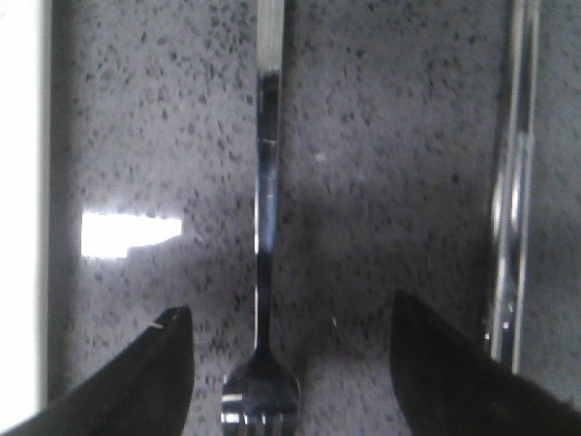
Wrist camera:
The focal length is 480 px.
(1) Am I right that the spot at 433,331 is closer to the camera than the spot at 44,47, or not?
[A] Yes [B] No
Solution: A
(2) How far is the spot at 433,331 away from the spot at 173,276?
[A] 10 millimetres [B] 20 millimetres [C] 42 millimetres [D] 87 millimetres
Solution: D
(3) I'm checking: the spot at 10,136 further than 70 millimetres from the camera?
[A] Yes [B] No
Solution: A
(4) depth of the spot at 513,303
[A] 159 millimetres [B] 254 millimetres [C] 407 millimetres [D] 653 millimetres
Solution: A
